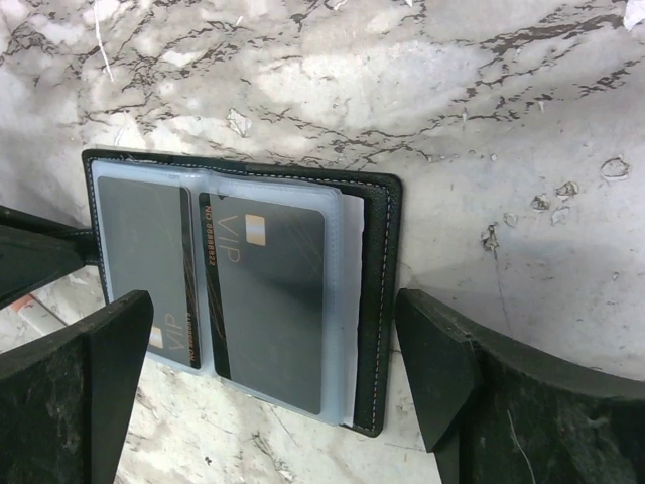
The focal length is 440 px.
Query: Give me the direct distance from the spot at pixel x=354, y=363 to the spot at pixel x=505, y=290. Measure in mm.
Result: 60 mm.
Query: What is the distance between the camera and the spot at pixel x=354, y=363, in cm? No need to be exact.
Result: 16 cm.
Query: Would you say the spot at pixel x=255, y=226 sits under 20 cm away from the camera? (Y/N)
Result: Y.
